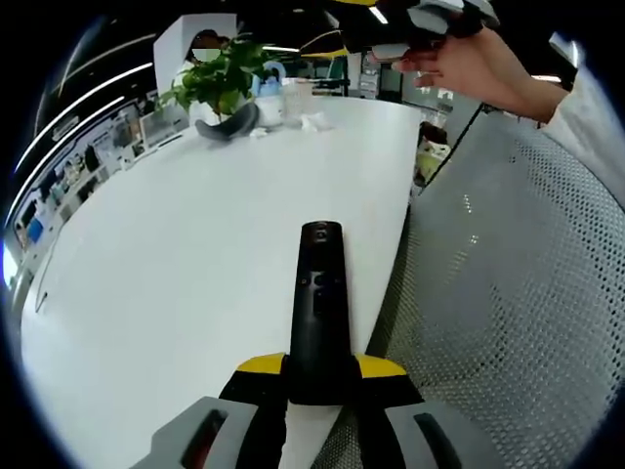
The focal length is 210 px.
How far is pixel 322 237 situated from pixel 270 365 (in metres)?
0.093

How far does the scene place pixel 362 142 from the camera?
1.268 ft

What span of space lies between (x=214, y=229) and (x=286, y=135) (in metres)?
0.333

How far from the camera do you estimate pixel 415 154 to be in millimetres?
352

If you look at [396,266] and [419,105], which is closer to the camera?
[396,266]

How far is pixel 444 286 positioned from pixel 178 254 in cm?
25.7

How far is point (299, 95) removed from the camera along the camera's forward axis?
15.61 inches

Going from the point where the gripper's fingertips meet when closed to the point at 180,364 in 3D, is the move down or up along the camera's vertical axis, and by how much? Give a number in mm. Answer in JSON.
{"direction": "down", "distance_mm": 36}

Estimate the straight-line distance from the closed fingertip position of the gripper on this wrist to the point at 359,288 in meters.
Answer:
0.051

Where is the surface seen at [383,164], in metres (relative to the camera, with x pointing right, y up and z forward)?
(0.099, 0.142, 0.310)

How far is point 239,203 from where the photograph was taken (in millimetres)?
240

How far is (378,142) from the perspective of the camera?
391 mm

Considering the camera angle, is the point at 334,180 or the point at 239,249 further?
the point at 334,180

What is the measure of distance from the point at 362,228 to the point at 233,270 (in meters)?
0.131

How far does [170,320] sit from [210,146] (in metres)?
0.483

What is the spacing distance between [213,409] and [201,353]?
9.0 centimetres

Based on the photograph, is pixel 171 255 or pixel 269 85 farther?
pixel 269 85

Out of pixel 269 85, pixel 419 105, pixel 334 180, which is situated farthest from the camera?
pixel 419 105

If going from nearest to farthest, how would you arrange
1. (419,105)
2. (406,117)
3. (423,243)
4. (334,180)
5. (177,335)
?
(177,335) < (423,243) < (334,180) < (406,117) < (419,105)

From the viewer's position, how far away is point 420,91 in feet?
13.116

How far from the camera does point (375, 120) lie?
55.3 cm

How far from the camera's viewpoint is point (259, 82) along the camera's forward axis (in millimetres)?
391

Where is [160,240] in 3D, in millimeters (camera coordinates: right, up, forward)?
(-205, 12, 200)

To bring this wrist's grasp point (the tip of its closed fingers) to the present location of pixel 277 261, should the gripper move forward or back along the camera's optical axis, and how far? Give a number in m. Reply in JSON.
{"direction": "forward", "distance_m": 0.054}

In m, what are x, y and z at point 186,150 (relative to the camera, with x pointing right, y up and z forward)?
(-0.397, 0.288, 0.447)

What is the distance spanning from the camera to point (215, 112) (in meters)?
0.428

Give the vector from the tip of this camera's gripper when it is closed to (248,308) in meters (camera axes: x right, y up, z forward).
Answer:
(-0.055, 0.006, 0.023)
